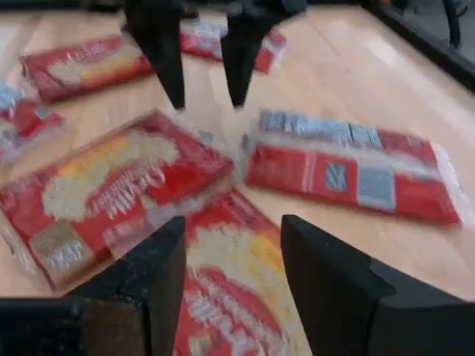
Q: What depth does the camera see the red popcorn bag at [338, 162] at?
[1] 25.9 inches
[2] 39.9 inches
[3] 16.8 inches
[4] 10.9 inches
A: 4
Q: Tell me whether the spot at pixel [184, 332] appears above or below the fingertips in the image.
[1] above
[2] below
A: 2
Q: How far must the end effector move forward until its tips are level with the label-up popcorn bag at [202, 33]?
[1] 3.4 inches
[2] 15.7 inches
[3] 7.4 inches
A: 2
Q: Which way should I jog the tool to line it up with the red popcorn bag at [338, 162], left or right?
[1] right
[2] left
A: 1
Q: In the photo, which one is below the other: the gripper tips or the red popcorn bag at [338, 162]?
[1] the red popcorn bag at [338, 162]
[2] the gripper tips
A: 2
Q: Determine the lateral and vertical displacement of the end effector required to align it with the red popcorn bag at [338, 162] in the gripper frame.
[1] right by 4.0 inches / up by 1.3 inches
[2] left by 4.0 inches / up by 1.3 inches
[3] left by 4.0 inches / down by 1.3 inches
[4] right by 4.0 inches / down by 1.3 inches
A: 4
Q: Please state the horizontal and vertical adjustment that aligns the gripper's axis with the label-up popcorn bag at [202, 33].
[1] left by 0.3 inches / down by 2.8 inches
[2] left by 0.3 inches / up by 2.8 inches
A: 2
